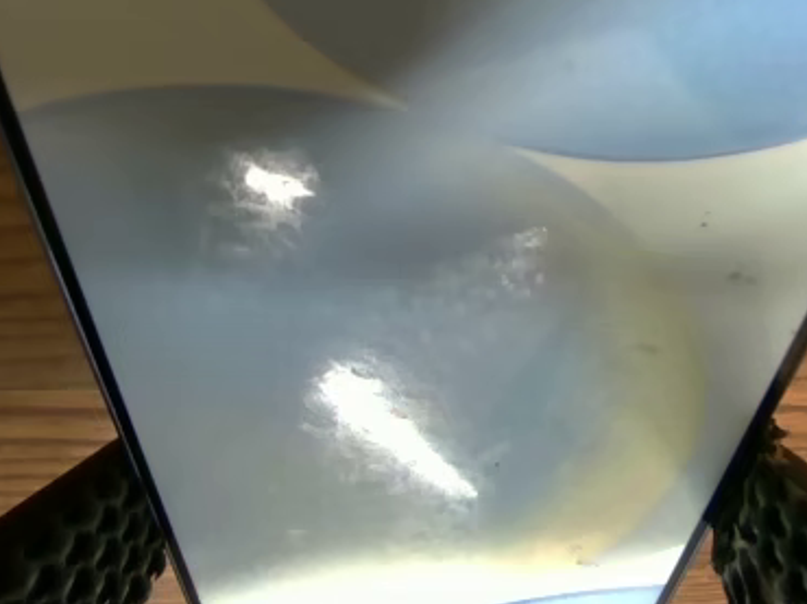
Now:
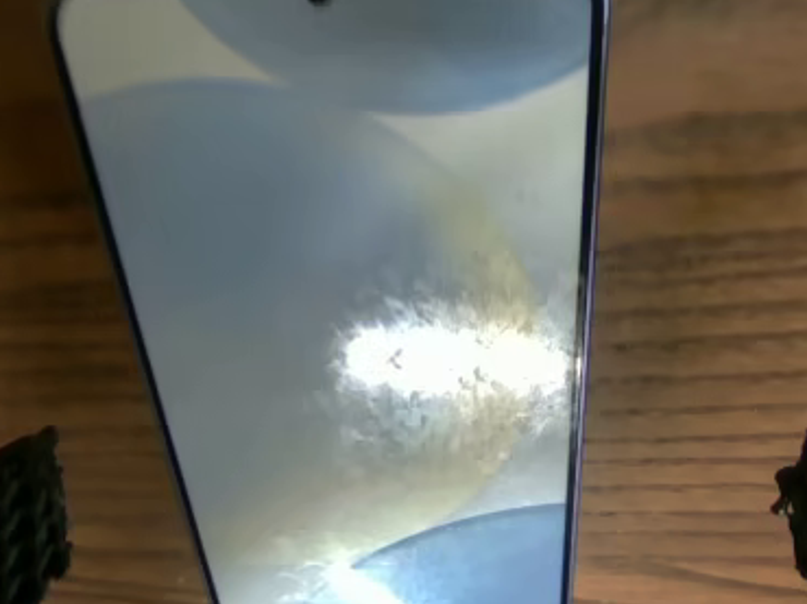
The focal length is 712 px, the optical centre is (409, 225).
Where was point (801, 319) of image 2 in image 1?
out of view
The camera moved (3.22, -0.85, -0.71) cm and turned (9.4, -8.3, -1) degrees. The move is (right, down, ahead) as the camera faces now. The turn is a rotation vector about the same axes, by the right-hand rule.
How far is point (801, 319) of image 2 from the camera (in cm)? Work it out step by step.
Match in image 1: out of view, so can't triangulate
Estimated depth ≈ 12.5 cm
